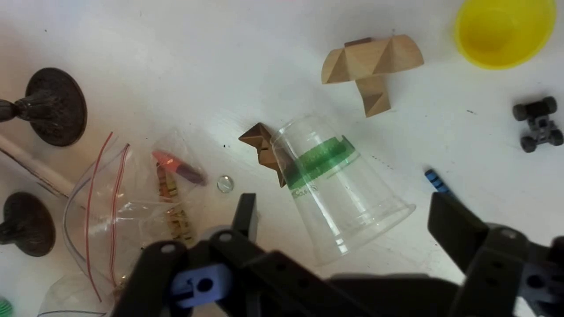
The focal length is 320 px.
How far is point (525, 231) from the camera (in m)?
0.267
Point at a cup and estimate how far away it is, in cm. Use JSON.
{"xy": [351, 208], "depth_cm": 30.7}
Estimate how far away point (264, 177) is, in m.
0.328
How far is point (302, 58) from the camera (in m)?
0.293
